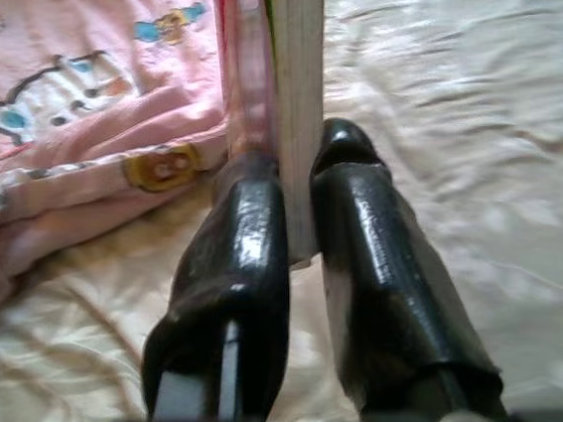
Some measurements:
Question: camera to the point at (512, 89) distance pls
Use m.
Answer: 0.459

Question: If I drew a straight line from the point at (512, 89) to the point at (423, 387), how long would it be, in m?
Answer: 0.495

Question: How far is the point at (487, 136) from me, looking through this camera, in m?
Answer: 0.426

